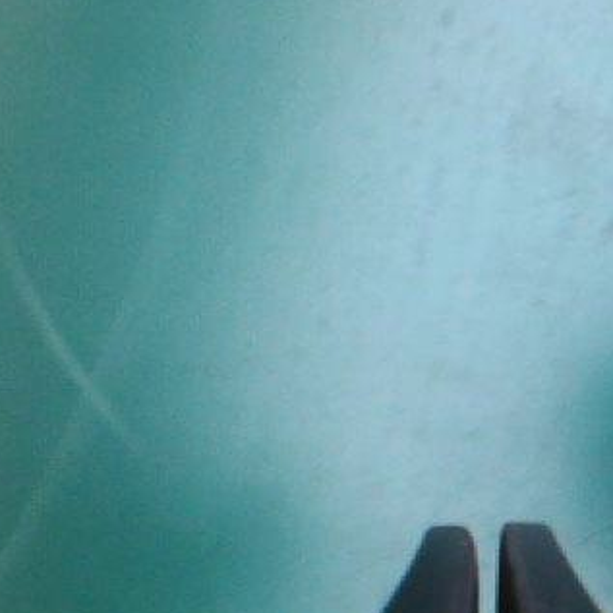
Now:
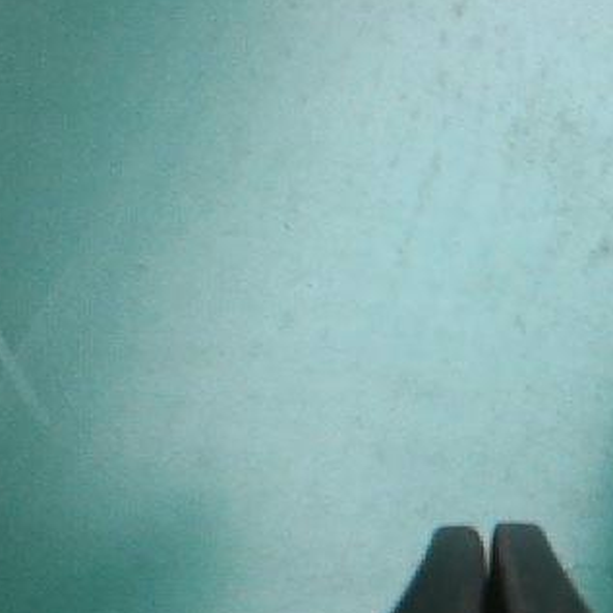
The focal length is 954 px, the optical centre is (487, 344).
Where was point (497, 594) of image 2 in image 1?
on the gripper
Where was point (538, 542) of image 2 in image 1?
on the gripper
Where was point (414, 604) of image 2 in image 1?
on the gripper
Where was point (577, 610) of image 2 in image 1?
on the gripper
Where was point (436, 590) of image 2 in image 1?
on the gripper
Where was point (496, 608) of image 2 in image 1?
on the gripper
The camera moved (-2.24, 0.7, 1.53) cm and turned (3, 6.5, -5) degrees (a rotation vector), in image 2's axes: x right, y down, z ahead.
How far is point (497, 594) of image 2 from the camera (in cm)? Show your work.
Match in image 1: it moves with the camera, so can't triangulate
Depth ≈ 9.9 cm
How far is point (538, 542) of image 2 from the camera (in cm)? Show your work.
Match in image 1: it moves with the camera, so can't triangulate
Depth ≈ 10.8 cm
